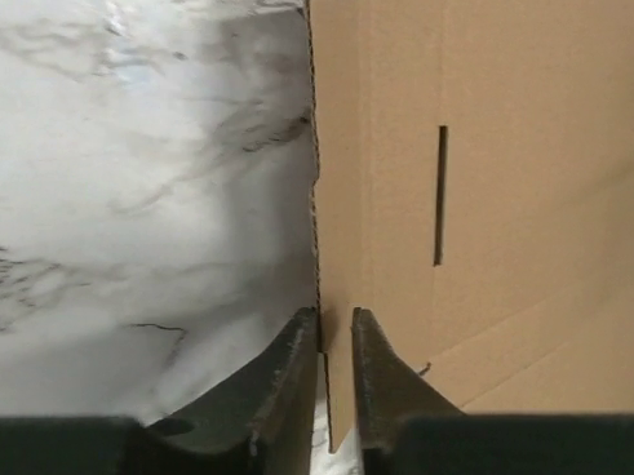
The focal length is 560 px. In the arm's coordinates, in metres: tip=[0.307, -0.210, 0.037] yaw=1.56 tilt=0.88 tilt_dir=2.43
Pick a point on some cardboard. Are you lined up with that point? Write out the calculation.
Cardboard: at (548, 93)
Spot straight below the gripper: (287, 297)
Error right in the picture ≈ 0.110 m
Error up in the picture ≈ 0.061 m
Picture right, in the arm's axes = (cos(yaw), sin(yaw)) = (cos(1.56), sin(1.56)) = (0.011, 1.000)
Picture up, in the arm's axes = (-sin(yaw), cos(yaw)) = (-1.000, 0.011)
Move = error right · picture right + error up · picture up = 0.110 · (0.011, 1.000) + 0.061 · (-1.000, 0.011) = (-0.060, 0.111) m
New position = tip + move = (0.307, -0.210) + (-0.060, 0.111) = (0.247, -0.099) m
Distance to move = √((-0.060)² + 0.111²) = 0.126 m
Lined up (within 0.02 m)? 0.126 ≥ 0.02, so no
